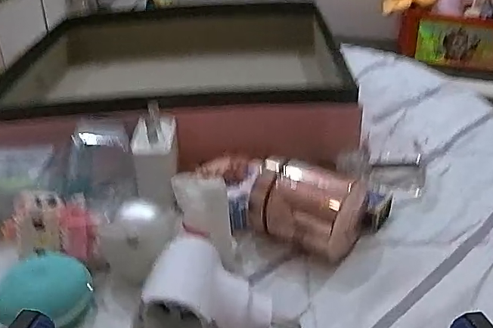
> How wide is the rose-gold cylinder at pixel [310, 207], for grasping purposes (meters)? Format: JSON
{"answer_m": 0.041}
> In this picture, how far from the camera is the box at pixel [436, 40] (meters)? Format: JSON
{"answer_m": 1.194}
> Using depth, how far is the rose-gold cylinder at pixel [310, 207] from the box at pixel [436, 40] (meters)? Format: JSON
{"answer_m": 1.165}
